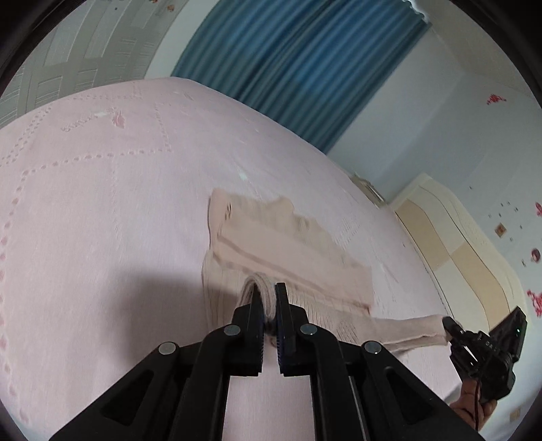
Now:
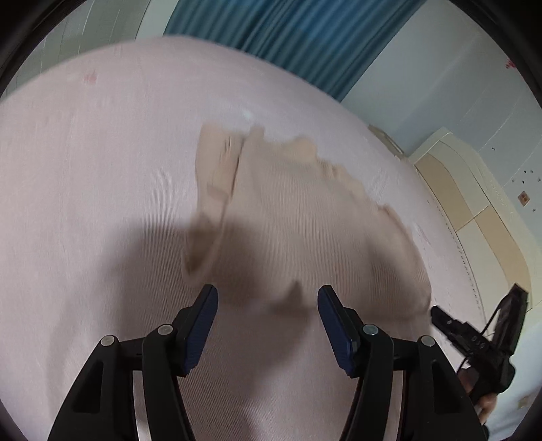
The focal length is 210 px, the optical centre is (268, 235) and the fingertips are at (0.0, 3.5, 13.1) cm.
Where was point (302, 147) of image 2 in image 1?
[283, 206]
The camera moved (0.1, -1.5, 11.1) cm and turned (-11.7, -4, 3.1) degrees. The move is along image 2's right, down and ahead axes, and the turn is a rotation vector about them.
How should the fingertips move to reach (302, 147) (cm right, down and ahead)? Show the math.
Match in image 1: (283, 206)
Lens distortion: too large to triangulate
Depth ≈ 32.2 cm
Right of the camera ≈ 5.6 cm
Down from the camera ≈ -14.6 cm
From the fingertips = (right, down, depth) - fingertips = (5.6, -14.6, 32.2) - (0.0, 3.5, 13.1) = (5.6, -18.1, 19.1) cm
Would closing now pinch that exact spot? no
